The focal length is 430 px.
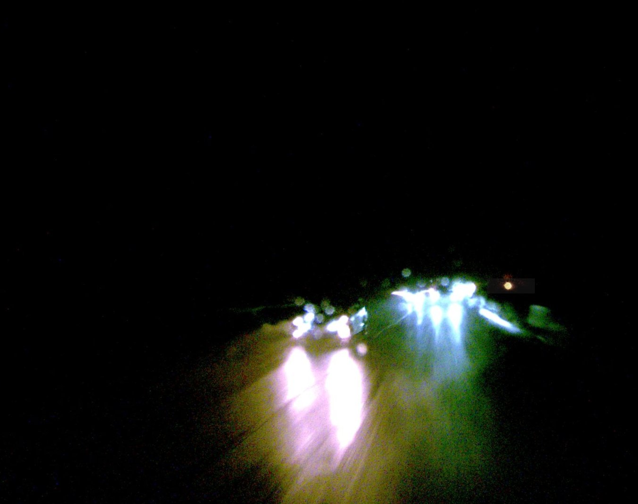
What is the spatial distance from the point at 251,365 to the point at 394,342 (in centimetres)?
462

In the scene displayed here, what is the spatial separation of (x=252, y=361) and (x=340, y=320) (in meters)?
2.77

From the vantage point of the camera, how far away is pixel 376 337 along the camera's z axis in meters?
15.2

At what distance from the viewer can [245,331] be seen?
19905 millimetres

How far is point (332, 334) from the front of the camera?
1251cm

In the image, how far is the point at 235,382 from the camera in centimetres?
877

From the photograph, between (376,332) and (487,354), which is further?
(376,332)

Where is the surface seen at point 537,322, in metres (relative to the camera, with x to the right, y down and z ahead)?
(6.42, 2.05, 11.67)

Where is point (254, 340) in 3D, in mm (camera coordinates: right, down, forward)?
(-2255, 3163, 16152)

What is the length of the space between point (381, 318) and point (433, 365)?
15.9m

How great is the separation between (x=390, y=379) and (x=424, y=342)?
5.32 metres

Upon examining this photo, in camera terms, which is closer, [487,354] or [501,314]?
[487,354]

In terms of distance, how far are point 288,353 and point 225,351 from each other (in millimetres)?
2445

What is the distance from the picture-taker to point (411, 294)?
49358 mm

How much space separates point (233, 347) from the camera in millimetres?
14666

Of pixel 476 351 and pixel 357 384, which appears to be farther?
pixel 476 351

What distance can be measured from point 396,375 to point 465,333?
7.54 meters

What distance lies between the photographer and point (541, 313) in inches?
448

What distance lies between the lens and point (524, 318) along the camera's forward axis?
1375 cm

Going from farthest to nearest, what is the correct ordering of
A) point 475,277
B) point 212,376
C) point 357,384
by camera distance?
point 212,376 > point 357,384 > point 475,277

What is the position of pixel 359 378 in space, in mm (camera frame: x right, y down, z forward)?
(721, 2421, 8204)

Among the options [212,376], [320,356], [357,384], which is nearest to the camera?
[357,384]

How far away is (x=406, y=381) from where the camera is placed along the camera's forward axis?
293 inches
